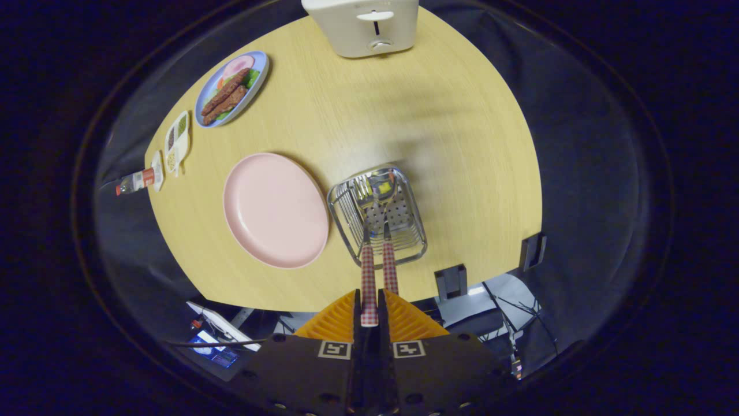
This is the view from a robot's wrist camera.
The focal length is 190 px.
Which is at a greater distance from the camera, the wooden table near column 462, row 144 or the pink plate near column 275, row 210? Answer in a sentence.
Answer: Between the pink plate near column 275, row 210 and the wooden table near column 462, row 144, the one that lies farther from the camera is the pink plate.
Which of the two, pixel column 468, row 279 or pixel column 370, row 290, is further from the camera? Answer in a sentence.
Answer: Looking at pixel column 468, row 279 and pixel column 370, row 290, the one further back is pixel column 468, row 279.
What's nearer the camera in this picture, pixel column 319, row 130 or pixel column 312, row 323? Answer in a sentence.
Answer: Pixel column 319, row 130 and pixel column 312, row 323 differ in depth, and the closer of them is pixel column 312, row 323.
How far is pixel column 530, row 213 from where the picture was taken? Round it. Answer in a sentence.
Answer: The distance from the camera to pixel column 530, row 213 is 25 cm.
Less than 90 cm from the camera: is that where pixel column 260, row 307 is? True or false?
Answer: true
Estimate how far from the lens pixel column 334, row 277 is. Round it. Answer in a sentence.
Answer: From the viewpoint of this photo, pixel column 334, row 277 is 31 cm away.
